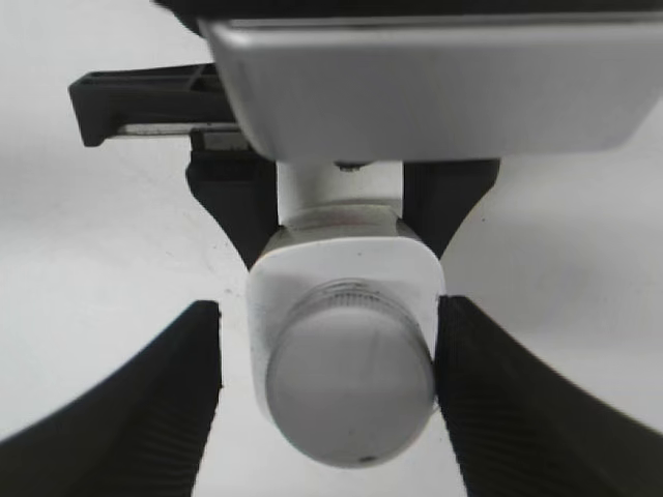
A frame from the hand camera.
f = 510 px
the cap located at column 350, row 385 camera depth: 11.3 cm
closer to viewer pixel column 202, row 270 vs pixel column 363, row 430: Pixel column 363, row 430
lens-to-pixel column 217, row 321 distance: 11.8 cm
